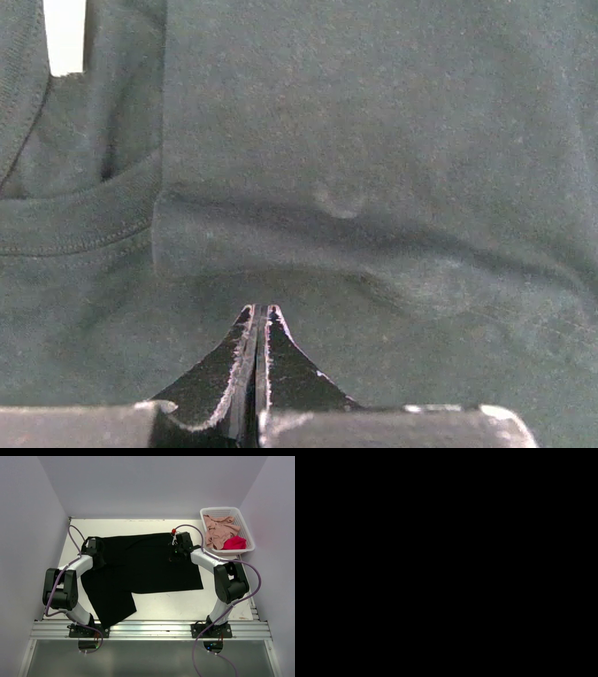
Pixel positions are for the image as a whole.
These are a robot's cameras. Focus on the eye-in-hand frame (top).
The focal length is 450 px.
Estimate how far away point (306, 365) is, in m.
0.093
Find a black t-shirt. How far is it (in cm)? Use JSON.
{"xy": [373, 129], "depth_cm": 15.6}
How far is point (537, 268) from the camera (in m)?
0.168
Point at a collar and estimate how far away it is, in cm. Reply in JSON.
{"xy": [17, 215], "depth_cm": 15.2}
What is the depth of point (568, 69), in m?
0.153
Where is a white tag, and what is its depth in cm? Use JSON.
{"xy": [66, 19], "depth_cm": 14.1}
